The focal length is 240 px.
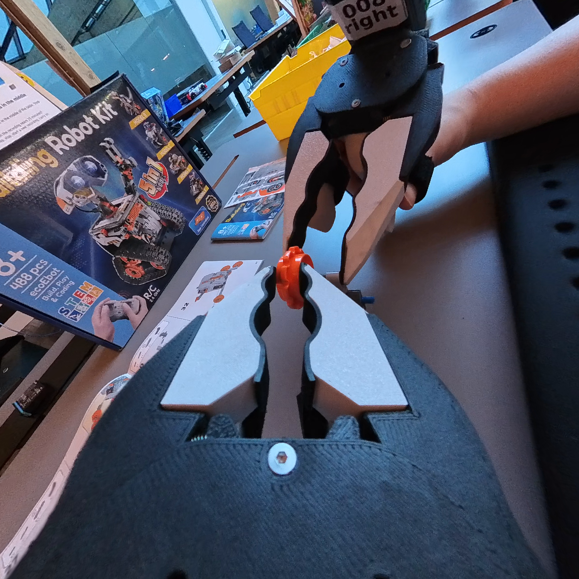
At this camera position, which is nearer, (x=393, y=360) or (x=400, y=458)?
(x=400, y=458)

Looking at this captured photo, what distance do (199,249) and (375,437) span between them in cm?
41.8

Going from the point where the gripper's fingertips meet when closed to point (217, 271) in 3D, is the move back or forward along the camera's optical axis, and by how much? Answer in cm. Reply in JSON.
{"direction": "forward", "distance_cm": 19.5}

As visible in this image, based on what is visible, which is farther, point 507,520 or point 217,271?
point 217,271

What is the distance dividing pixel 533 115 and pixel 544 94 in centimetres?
1.3

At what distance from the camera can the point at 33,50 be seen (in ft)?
9.84

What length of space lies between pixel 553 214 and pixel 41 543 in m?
0.26

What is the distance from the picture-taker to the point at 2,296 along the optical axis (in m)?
0.25

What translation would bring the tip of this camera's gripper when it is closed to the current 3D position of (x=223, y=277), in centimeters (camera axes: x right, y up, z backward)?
(-8.9, 0.2, -17.8)

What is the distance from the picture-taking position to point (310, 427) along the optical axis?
0.17 m

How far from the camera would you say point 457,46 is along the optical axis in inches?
16.54

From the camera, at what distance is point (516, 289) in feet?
0.50

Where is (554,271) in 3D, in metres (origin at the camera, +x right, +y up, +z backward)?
(0.151, 0.010, -0.139)

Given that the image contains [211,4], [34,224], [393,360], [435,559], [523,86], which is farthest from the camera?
[211,4]

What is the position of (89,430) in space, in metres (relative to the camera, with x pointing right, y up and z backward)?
(-0.210, -0.147, -0.254)

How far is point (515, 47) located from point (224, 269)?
1.649 feet

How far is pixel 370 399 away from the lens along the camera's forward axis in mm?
65

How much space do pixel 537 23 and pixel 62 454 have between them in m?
0.82

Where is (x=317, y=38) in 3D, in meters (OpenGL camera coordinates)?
(0.062, 0.542, -0.524)

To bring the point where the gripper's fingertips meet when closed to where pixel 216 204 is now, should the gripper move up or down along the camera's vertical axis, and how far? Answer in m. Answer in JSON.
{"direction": "up", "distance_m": 0.153}

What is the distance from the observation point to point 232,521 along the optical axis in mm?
42

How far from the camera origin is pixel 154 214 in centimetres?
37.5

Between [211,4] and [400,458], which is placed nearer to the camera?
[400,458]

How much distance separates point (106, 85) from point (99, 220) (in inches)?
7.12

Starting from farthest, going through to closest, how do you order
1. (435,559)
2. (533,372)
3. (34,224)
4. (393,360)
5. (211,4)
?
(211,4)
(34,224)
(533,372)
(393,360)
(435,559)

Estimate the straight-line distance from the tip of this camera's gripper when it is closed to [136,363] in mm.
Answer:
260

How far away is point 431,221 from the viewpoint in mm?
227
